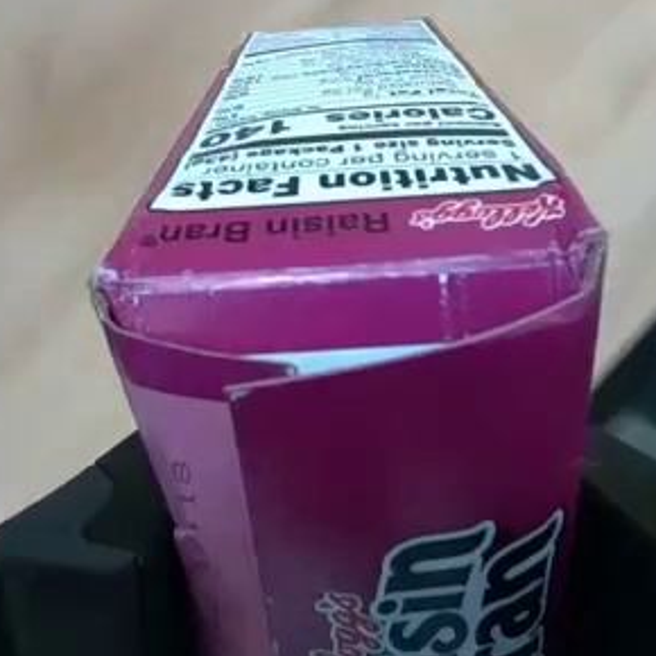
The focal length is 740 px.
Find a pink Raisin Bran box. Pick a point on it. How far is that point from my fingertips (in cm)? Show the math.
Where the fingertips would meet: at (366, 411), depth ≈ 11.0 cm
Pink Raisin Bran box: at (351, 322), depth ≈ 5.4 cm
Ahead = object depth - fingertip depth = 5.4 - 11.0 = -5.6 cm
Right of the fingertips ≈ -0.6 cm
Down from the fingertips ≈ -1.6 cm
Straight-line distance = √(ahead² + right² + down²) = √((-5.6)² + (-0.6)² + (-1.6)²) = 5.9 cm
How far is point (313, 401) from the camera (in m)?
0.055
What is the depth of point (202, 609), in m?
0.070
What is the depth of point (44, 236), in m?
0.259
